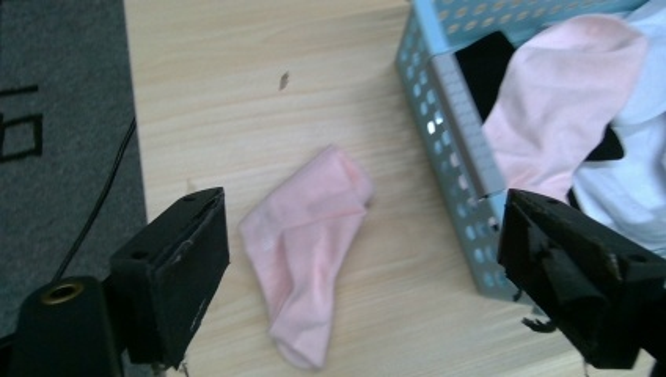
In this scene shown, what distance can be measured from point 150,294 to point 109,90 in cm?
112.4

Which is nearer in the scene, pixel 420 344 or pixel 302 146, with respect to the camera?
pixel 420 344

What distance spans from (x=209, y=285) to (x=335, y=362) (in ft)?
0.521

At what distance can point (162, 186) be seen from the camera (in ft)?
0.778

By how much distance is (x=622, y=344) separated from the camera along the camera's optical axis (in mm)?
62

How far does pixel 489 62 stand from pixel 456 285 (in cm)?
17.3

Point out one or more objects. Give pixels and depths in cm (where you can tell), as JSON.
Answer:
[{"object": "pink sock", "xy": [307, 252], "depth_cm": 23.1}, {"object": "blue basket", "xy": [451, 142]}]

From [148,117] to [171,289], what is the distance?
223 millimetres

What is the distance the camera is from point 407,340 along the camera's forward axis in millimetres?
220

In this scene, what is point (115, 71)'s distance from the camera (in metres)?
0.979

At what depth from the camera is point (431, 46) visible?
181 mm

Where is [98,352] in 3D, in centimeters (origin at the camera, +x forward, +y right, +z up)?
(5.0, -3.5, -2.4)

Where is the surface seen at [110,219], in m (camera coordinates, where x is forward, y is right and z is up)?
(0.864, -0.567, -0.077)

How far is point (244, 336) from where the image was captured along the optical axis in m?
0.215

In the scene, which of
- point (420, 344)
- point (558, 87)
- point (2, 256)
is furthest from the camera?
point (2, 256)

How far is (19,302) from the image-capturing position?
801 mm

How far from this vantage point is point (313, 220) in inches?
9.32

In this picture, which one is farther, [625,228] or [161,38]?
[161,38]
